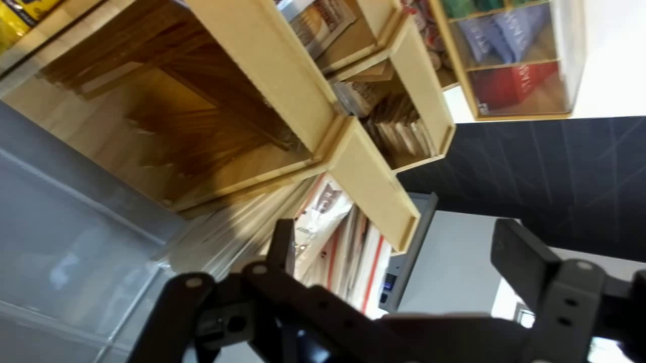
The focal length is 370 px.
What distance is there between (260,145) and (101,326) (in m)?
0.232

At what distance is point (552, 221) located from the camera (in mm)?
2501

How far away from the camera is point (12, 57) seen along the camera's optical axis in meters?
0.220

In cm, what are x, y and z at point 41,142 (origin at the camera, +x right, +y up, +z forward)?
(-23.3, 3.4, 30.4)

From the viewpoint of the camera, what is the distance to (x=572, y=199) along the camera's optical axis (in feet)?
7.264

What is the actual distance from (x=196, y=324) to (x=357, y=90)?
36.9 cm

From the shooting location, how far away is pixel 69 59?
26.8 cm

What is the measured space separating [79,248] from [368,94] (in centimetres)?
33.3

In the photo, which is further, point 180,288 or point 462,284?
point 462,284

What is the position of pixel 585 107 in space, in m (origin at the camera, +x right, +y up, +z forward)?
(0.364, 0.108, 0.519)

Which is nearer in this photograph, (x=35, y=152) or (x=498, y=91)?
(x=35, y=152)

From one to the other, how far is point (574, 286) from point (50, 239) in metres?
0.373

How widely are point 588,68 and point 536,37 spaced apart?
145 millimetres

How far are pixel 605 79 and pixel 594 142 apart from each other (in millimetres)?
1598

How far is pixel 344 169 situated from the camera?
310 millimetres

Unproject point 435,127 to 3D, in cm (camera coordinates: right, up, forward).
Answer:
(12.7, 6.5, 42.6)

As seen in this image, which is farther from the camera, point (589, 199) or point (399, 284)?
point (399, 284)

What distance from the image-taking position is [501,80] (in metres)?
0.441

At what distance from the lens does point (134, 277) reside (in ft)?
1.220

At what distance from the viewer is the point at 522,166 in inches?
84.76

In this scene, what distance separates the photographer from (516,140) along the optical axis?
78.25 inches

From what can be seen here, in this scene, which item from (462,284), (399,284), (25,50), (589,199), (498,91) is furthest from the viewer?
(399,284)

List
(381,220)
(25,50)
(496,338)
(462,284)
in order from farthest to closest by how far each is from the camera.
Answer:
(462,284) > (381,220) > (25,50) > (496,338)
